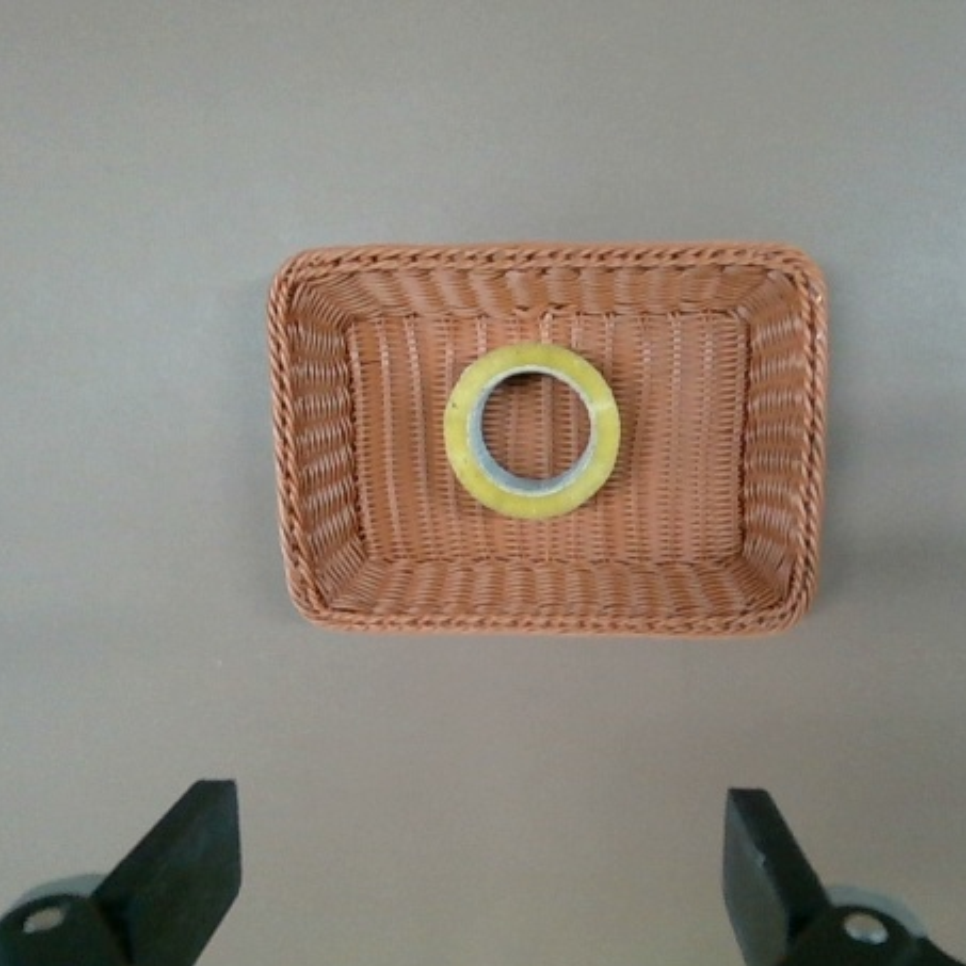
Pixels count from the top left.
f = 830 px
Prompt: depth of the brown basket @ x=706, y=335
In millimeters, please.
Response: 560 millimeters.

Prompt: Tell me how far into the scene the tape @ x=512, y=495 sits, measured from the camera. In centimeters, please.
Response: 53.8 centimeters.

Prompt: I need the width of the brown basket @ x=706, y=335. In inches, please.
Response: 9.6 inches.

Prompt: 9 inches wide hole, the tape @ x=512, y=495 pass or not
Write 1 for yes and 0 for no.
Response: 1

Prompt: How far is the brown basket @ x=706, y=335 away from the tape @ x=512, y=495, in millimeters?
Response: 172 millimeters.

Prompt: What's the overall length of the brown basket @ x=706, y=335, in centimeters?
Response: 34.3 centimeters.

